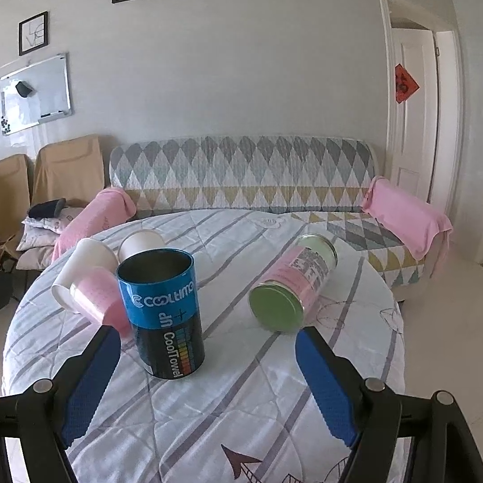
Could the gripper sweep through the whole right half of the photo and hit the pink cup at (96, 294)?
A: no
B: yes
A

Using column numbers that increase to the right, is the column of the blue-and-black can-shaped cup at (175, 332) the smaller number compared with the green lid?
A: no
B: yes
B

